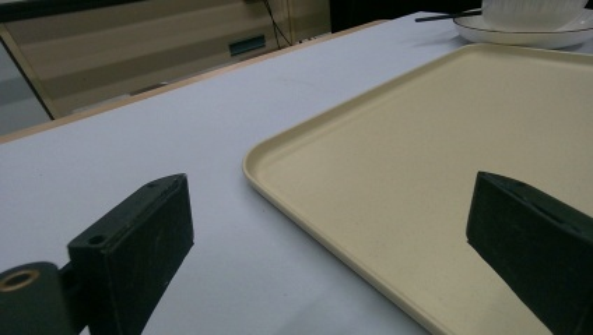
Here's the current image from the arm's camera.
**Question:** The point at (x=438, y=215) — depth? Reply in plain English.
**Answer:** The camera is separated from the point at (x=438, y=215) by 177 millimeters.

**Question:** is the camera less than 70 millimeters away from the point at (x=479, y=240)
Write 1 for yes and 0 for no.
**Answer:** 0

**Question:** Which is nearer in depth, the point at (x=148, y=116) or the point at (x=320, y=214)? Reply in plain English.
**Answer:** Of the point at (x=148, y=116) and the point at (x=320, y=214), the shallower in depth is the point at (x=320, y=214).

